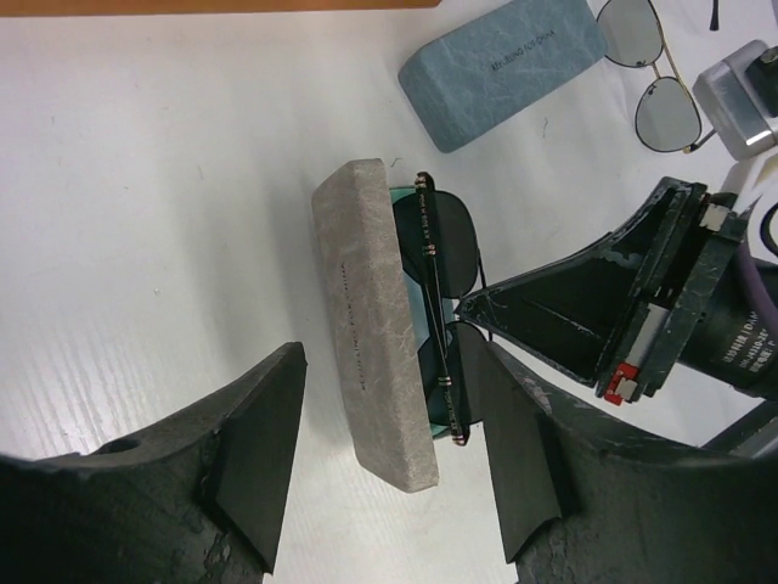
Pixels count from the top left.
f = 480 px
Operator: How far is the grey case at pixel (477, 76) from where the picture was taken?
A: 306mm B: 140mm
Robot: A
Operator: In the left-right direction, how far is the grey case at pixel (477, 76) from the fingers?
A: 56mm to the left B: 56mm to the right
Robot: B
